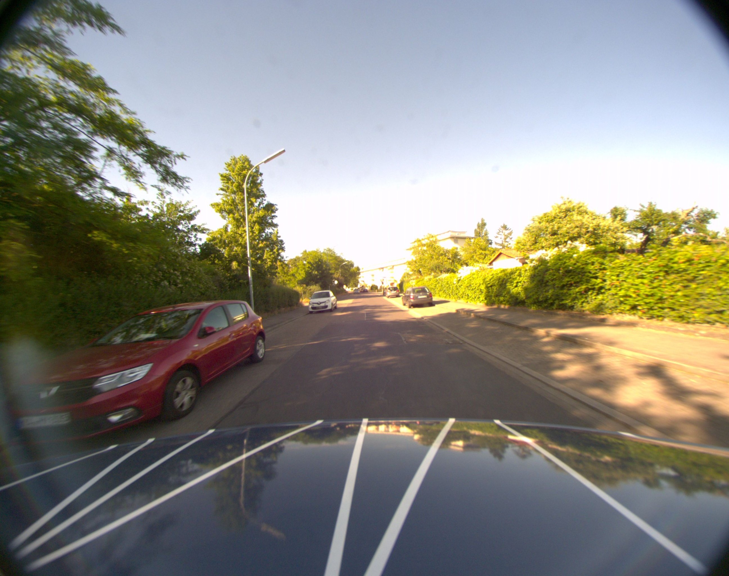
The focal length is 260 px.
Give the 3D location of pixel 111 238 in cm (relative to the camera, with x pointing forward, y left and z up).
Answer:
(538, 535, 110)

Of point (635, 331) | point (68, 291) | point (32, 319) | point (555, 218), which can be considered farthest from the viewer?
point (555, 218)

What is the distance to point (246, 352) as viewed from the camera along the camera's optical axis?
5277 mm

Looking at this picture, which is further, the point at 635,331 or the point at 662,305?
the point at 635,331

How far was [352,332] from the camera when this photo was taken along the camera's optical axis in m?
9.72

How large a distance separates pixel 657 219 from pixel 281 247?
3275 cm

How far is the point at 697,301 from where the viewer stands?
5312mm

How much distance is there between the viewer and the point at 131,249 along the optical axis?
5810 millimetres

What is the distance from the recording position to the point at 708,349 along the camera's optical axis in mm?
4707

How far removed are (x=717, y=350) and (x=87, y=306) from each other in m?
12.9

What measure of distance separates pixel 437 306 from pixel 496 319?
7.14 m

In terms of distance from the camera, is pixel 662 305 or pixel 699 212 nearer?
pixel 662 305

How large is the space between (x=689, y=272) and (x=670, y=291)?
1.76ft

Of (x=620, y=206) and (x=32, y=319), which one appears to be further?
(x=620, y=206)

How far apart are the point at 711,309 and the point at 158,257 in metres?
11.7

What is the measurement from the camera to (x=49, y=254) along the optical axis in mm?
6834

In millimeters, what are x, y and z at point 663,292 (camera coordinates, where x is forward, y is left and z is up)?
(5882, -6825, -42)

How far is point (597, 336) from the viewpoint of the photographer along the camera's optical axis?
619 centimetres

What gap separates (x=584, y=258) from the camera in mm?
7479

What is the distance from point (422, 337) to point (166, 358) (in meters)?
6.89

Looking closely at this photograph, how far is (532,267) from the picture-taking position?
32.0ft

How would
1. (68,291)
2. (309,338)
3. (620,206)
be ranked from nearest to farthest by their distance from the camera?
(68,291), (309,338), (620,206)

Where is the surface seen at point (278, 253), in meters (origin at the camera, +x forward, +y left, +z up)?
(32.87, 11.28, 4.80)
